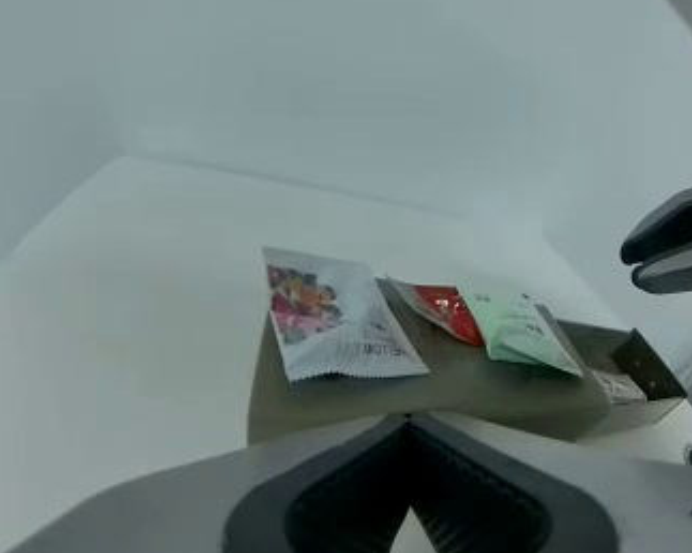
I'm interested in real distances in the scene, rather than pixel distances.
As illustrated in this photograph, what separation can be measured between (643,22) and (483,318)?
2.173 ft

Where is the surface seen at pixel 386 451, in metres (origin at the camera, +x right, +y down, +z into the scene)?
(0.011, 0.052, 0.090)

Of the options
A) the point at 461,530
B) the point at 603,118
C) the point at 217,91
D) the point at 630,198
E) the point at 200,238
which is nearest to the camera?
the point at 461,530

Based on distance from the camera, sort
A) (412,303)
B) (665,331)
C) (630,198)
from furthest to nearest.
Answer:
(665,331) > (630,198) > (412,303)

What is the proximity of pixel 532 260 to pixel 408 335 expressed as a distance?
16.98 inches

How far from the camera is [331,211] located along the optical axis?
1.493 feet

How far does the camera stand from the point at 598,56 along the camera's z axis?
0.381 m

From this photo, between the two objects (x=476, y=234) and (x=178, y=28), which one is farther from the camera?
(x=476, y=234)

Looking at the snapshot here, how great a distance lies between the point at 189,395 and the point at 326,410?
0.373 ft

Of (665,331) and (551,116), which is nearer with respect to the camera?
(551,116)

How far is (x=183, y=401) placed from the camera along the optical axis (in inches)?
7.95

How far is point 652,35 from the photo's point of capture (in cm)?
34.2

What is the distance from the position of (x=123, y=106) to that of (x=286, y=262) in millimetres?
426

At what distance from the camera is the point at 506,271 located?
1.481ft

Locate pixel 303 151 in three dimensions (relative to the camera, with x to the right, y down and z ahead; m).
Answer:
(-0.068, -0.188, 0.473)

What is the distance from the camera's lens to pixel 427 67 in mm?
405

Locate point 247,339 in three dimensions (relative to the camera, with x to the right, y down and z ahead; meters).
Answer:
(-0.078, 0.050, 0.255)

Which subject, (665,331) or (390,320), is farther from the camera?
(665,331)

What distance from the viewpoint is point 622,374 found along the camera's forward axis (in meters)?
0.305

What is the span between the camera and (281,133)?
0.455m

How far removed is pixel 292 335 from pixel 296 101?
0.384 metres

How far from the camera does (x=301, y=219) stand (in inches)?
16.40

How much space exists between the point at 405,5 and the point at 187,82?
1.040ft
